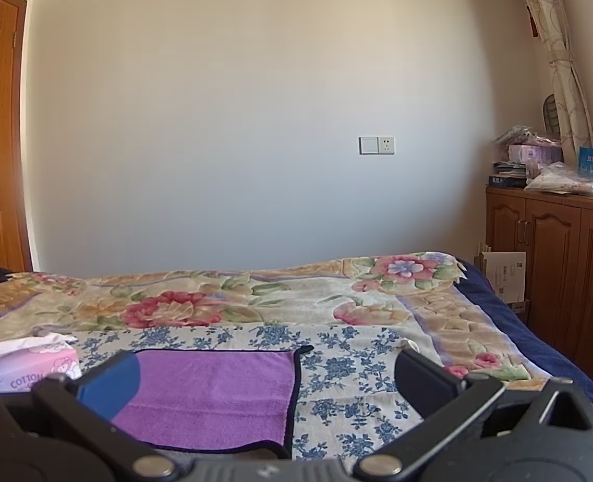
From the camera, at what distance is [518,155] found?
1.506 m

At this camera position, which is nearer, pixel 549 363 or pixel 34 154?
pixel 549 363

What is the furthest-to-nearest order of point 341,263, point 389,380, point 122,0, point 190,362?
point 122,0 > point 341,263 > point 190,362 > point 389,380

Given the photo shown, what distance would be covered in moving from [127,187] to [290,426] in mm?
1678

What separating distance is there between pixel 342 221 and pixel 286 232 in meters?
0.265

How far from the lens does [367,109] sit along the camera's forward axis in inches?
67.12

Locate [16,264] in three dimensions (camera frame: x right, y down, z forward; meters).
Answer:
(-1.469, 0.106, 1.646)

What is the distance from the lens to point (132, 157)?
173.8 centimetres

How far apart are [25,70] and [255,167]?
1479 mm

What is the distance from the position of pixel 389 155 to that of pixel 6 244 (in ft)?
6.433

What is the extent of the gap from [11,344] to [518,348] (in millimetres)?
785

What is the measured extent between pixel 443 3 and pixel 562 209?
120.0cm

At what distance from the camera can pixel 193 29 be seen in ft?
5.342

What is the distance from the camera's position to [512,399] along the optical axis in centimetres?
7.7

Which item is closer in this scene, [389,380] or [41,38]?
[389,380]

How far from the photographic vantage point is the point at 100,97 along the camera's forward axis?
1.680 m

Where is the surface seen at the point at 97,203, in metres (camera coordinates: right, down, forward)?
(-1.004, -0.204, 1.777)

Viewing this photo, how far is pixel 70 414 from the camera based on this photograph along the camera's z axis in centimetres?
6.3

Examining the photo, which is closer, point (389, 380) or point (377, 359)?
point (389, 380)

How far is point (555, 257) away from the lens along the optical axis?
1.191m

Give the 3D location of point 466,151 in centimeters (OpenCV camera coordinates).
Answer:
(83.1, -44.1, 172.6)

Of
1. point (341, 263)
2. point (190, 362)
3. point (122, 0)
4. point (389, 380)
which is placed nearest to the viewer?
point (389, 380)

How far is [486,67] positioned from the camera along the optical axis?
165.2cm
